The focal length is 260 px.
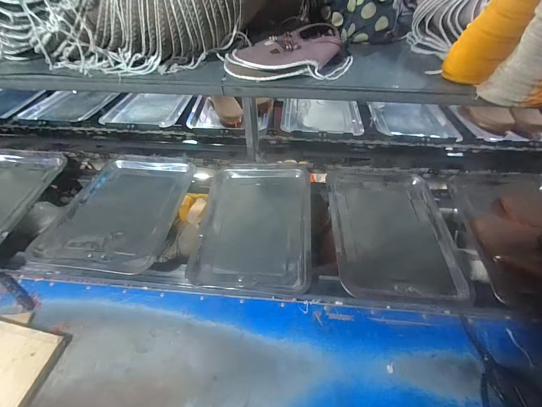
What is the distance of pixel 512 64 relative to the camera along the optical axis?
1.098ft

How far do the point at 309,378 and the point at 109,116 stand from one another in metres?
1.01

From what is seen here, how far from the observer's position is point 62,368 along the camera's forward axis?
486 millimetres

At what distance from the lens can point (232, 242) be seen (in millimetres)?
619

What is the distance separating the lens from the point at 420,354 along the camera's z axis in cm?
49.2

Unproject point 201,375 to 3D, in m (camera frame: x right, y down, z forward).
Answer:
(-0.125, 0.309, 0.476)

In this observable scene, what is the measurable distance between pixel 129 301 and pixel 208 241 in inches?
7.92

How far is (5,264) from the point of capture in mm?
607

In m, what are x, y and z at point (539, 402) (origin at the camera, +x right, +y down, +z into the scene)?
(0.456, 0.337, 0.449)

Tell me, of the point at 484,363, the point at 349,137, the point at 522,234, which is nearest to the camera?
the point at 484,363

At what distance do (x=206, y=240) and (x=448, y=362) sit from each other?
0.54m

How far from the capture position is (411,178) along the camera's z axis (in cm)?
71.6

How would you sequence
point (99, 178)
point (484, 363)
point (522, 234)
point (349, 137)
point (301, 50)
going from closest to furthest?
point (301, 50) → point (484, 363) → point (522, 234) → point (99, 178) → point (349, 137)

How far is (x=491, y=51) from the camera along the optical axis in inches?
13.91

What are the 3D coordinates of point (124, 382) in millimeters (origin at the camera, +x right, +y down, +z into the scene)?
(-260, 319, 470)

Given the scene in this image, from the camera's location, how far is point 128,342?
0.51 metres

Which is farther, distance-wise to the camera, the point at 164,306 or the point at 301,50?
the point at 164,306

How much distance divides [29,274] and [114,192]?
25.6cm

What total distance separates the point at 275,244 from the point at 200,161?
0.34 metres

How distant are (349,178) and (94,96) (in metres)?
1.11

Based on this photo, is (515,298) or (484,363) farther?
(515,298)

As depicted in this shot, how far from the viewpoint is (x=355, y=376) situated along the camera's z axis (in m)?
0.47
